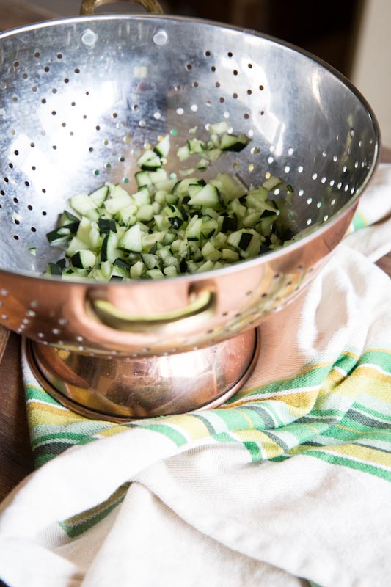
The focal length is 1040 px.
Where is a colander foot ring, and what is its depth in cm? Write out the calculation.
Position in the image: (144, 379)
Edges: (41, 384), (252, 370)
Apparent span = √((252 − 41)² + (384 − 370)²) = 211 px
Real span ≈ 13.5 cm
Depth = focal length × real span ÷ apparent span = 1040 × 13.5 ÷ 211 = 66.5 cm
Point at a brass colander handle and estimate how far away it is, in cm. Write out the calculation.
Position in the image: (157, 321)
Edges: (95, 318), (214, 310)
Apparent span = √((214 − 95)² + (318 − 310)²) = 119 px
Real span ≈ 6.3 cm
Depth = focal length × real span ÷ apparent span = 1040 × 6.3 ÷ 119 = 55.1 cm
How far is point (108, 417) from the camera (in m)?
0.66
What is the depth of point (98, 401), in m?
0.66
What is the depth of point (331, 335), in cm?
68.6
